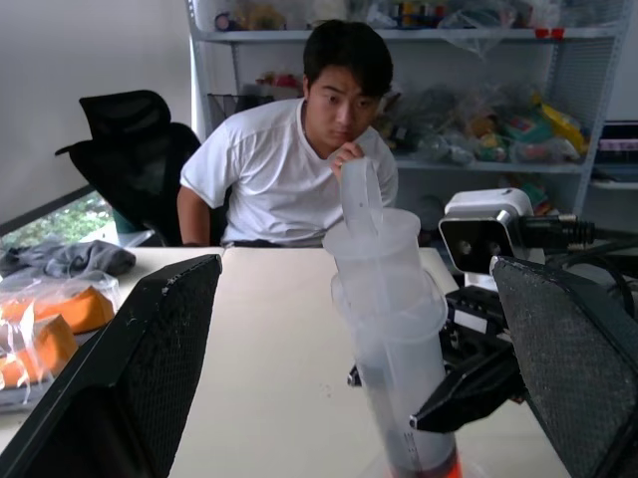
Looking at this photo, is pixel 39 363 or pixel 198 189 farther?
pixel 198 189

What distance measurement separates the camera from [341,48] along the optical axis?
0.796 metres

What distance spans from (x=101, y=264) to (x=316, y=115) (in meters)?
0.553

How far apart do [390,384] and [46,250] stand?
61.1cm

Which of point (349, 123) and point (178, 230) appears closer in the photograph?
point (349, 123)

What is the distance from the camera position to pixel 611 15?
4.379 feet

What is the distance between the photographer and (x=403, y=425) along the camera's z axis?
17.4cm

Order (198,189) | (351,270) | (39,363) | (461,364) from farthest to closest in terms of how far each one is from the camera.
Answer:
(198,189)
(39,363)
(461,364)
(351,270)

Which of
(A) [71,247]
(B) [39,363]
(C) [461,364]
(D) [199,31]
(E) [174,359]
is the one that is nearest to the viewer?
(E) [174,359]

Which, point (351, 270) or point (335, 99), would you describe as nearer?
point (351, 270)

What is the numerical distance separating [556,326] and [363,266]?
8.4 cm

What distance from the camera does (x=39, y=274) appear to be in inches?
21.52

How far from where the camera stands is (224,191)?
1031 mm

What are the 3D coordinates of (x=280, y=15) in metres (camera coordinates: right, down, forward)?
(-0.144, -0.823, 1.431)

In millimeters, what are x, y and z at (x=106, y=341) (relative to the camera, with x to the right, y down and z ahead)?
(-35, 17, 63)

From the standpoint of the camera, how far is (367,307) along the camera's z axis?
0.160 metres

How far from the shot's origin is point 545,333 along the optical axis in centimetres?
7.9

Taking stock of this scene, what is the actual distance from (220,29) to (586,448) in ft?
5.361

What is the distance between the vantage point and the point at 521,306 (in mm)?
89

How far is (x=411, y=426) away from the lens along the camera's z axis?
16.6cm

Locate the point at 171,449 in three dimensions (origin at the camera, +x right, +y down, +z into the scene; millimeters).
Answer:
(-27, 38, 70)

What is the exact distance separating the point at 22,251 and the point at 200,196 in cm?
48.1

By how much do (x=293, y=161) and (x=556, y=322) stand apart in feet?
3.044
